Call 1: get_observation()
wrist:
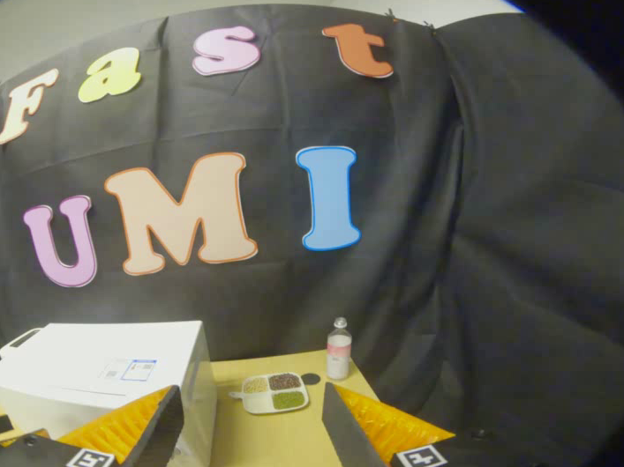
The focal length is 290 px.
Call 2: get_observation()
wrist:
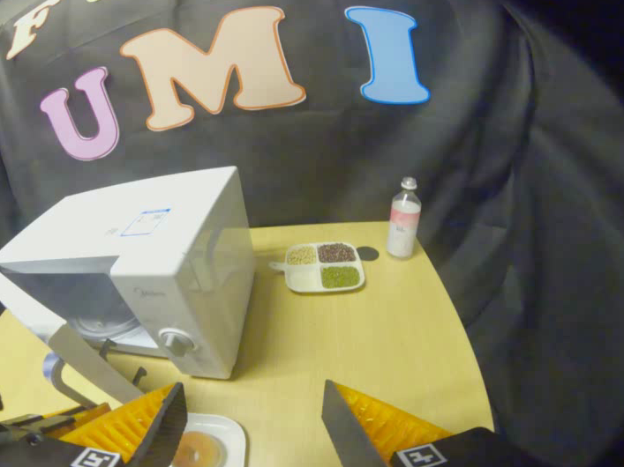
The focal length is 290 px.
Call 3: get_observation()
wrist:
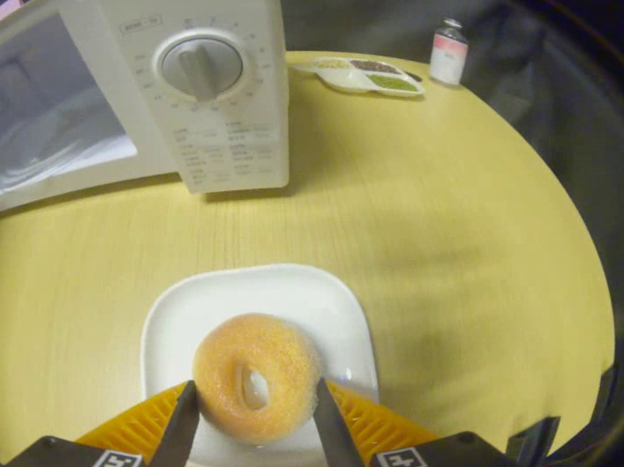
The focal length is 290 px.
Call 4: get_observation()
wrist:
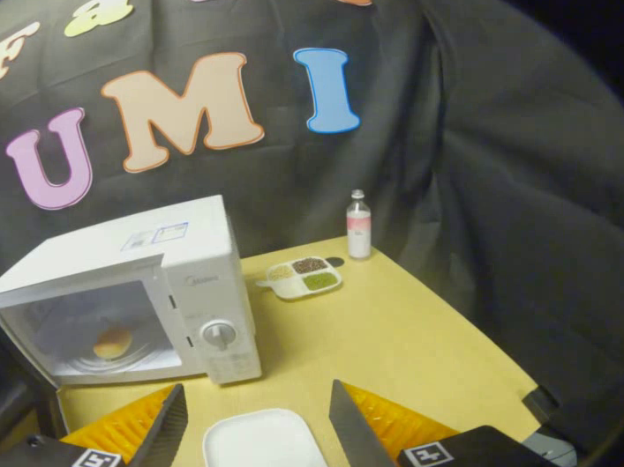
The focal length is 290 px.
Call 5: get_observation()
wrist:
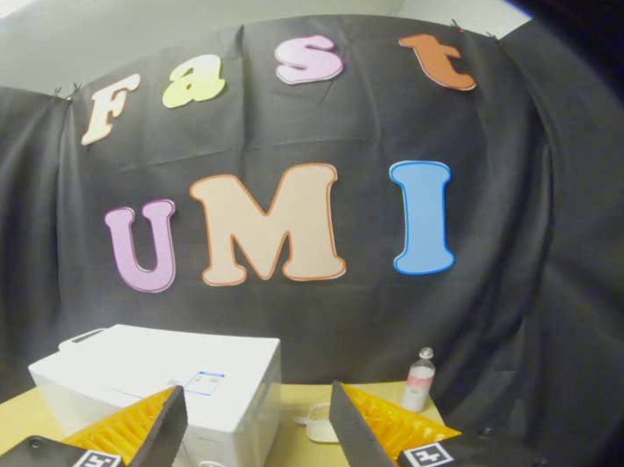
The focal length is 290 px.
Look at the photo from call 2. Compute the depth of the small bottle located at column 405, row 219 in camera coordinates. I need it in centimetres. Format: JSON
{"value_cm": 53.1}

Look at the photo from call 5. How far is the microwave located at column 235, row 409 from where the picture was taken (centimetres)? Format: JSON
{"value_cm": 26.2}

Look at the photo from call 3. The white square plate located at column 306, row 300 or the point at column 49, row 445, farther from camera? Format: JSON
{"value": "white square plate located at column 306, row 300"}

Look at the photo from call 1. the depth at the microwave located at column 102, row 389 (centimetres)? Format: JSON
{"value_cm": 25.6}

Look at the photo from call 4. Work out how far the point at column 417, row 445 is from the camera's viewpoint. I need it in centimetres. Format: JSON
{"value_cm": 6.9}

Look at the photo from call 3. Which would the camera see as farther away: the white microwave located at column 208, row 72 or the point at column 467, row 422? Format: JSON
{"value": "point at column 467, row 422"}

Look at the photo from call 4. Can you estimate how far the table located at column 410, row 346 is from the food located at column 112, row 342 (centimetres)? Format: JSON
{"value_cm": 52.0}

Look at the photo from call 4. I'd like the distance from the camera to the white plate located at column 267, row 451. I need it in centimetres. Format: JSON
{"value_cm": 24.8}

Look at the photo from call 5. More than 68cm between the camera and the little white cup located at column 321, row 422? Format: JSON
{"value": false}

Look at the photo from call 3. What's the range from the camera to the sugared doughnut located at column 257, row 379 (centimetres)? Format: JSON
{"value_cm": 13.1}

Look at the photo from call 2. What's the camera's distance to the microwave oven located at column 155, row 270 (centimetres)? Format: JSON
{"value_cm": 22.5}

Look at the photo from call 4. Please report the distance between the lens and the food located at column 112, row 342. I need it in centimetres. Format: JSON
{"value_cm": 36.5}

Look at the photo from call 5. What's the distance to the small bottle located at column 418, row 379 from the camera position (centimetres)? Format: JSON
{"value_cm": 49.2}

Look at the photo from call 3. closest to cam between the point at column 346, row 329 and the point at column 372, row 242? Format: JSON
{"value": "point at column 346, row 329"}

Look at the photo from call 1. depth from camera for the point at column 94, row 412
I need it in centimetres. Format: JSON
{"value_cm": 21.8}

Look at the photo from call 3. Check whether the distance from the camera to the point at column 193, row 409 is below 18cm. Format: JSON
{"value": true}

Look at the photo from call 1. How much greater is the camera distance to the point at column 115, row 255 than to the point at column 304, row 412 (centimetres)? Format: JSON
{"value_cm": 11.3}

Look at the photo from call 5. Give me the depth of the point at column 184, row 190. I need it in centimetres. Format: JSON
{"value_cm": 69.0}

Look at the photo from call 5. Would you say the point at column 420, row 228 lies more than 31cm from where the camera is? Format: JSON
{"value": true}

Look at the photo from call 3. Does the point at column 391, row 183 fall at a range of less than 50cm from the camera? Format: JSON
{"value": true}

